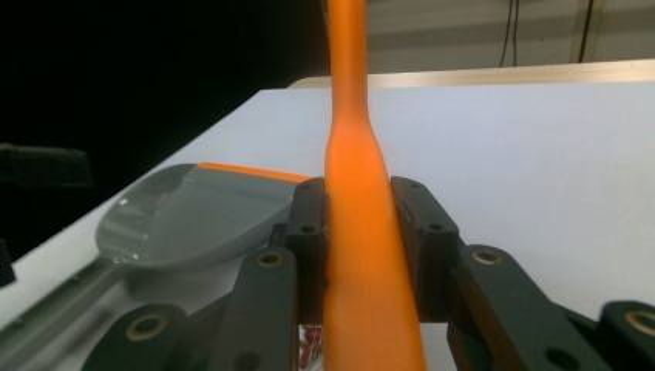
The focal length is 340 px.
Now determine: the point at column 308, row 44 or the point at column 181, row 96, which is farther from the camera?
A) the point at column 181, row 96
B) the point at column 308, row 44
B
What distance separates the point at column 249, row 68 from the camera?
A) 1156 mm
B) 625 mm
A
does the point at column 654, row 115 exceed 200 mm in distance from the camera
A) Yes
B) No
A
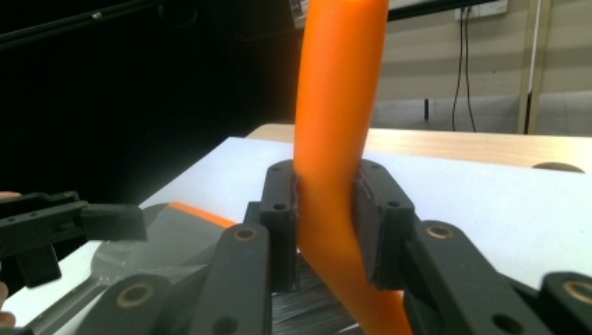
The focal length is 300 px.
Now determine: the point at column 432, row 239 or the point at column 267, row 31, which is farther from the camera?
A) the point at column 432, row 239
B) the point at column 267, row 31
B
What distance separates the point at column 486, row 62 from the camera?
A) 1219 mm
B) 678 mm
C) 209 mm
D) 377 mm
A
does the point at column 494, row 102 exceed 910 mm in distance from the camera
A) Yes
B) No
A
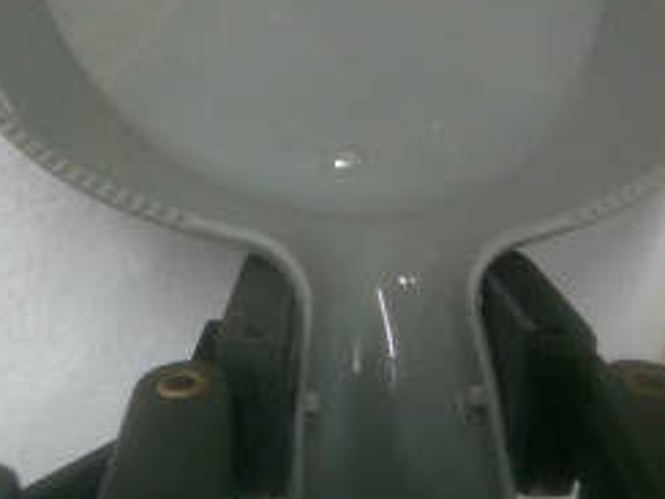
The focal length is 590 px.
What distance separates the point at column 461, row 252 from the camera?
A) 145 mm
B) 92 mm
B
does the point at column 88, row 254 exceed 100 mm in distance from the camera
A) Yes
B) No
A
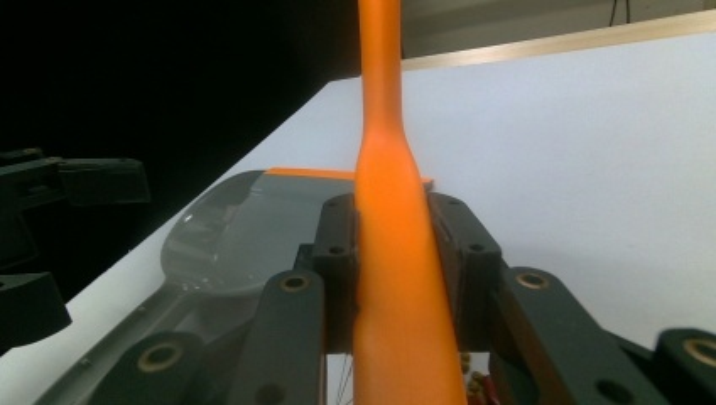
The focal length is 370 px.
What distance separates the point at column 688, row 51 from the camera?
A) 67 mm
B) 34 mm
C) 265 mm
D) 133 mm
C
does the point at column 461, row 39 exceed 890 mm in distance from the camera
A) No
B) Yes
B
